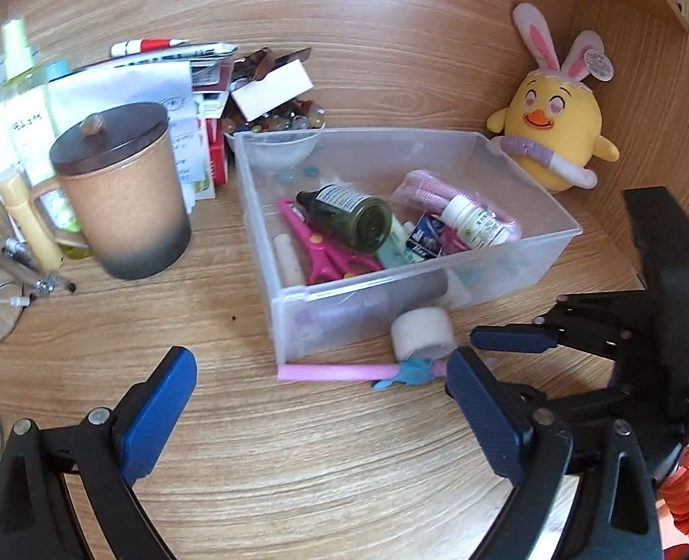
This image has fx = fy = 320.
The yellow plush chick located at (554, 135) and the brown lidded mug located at (126, 197): distance? [m] ~0.453 meters
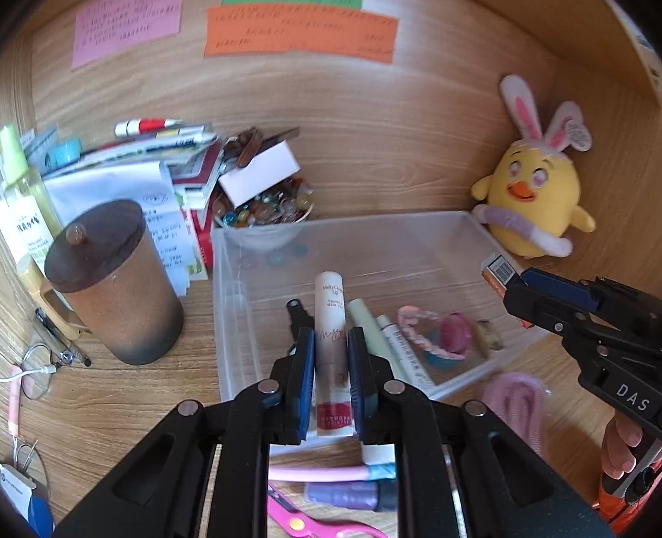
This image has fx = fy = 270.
The brown lidded mug located at (113, 284) and the yellow plush chick located at (535, 202): distance? [m] ~0.442 meters
